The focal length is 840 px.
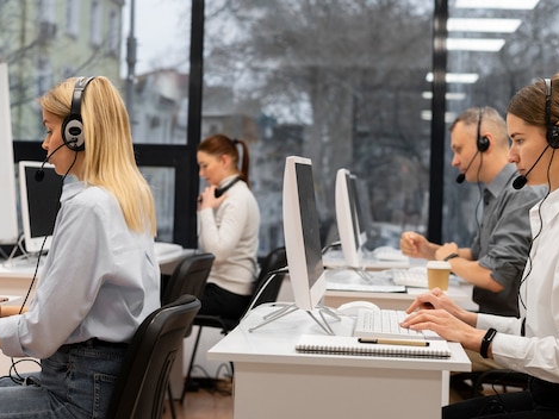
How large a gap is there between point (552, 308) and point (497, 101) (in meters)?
3.40

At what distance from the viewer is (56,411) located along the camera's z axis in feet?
5.53

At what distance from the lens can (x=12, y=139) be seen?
4860 millimetres

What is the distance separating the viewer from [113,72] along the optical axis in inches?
196

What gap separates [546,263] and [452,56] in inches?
133

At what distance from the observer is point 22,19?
16.4 ft

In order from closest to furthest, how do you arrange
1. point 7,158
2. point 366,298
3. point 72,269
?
point 72,269 < point 366,298 < point 7,158

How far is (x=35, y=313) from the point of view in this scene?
1675 mm

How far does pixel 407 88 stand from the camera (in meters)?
5.00

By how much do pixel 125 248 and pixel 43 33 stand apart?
363 centimetres

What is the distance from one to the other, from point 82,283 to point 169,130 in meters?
3.41

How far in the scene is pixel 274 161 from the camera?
16.5ft

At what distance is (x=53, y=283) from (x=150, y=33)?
3.59 meters

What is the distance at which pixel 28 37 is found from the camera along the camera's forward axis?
4.99m

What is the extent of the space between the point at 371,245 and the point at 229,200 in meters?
1.29

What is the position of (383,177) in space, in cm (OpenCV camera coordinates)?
(62, -19, 500)

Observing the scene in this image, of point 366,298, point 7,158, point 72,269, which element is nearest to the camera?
point 72,269

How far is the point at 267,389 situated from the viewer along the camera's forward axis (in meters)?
1.72

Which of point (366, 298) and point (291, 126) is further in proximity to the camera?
point (291, 126)

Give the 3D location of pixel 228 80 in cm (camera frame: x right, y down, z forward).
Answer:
(-31, -78, 502)

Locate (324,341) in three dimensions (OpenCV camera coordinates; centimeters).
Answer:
(10, 28, 178)

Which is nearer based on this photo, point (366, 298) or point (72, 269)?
point (72, 269)

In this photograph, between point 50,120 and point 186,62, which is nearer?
point 50,120
